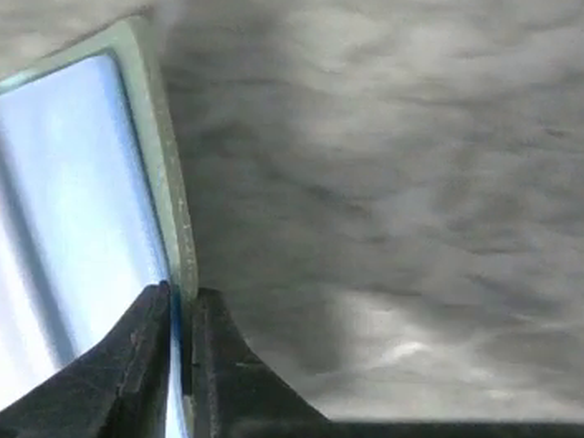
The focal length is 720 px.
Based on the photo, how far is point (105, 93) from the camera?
0.16 m

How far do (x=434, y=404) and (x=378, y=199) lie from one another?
4.6 cm

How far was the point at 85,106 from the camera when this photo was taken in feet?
0.54

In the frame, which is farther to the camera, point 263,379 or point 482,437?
point 263,379

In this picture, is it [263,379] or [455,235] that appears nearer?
[263,379]

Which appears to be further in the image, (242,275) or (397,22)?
(242,275)

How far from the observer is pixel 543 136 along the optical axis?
13.0 cm

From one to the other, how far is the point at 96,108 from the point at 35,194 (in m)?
0.04

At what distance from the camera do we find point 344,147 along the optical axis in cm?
14.9

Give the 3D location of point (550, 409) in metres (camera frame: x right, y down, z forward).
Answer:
(0.049, 0.037, 0.146)

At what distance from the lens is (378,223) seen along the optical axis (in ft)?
0.49

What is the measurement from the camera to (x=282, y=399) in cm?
8.8

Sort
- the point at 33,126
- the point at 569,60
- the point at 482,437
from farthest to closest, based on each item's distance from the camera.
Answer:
1. the point at 33,126
2. the point at 569,60
3. the point at 482,437

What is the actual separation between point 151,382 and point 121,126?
2.82 inches

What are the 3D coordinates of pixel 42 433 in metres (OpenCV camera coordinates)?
(-0.026, 0.022, 0.071)

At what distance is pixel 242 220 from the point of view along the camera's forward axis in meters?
0.17

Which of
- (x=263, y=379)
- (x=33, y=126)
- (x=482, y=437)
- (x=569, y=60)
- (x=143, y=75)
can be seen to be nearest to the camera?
(x=482, y=437)

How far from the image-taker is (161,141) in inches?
6.17

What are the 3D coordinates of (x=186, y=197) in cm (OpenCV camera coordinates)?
(-2.4, -0.5, 16.1)

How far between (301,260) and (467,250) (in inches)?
1.47

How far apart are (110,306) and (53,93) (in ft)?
0.18

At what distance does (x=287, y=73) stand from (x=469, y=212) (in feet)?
0.15

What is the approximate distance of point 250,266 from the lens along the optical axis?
0.562 ft
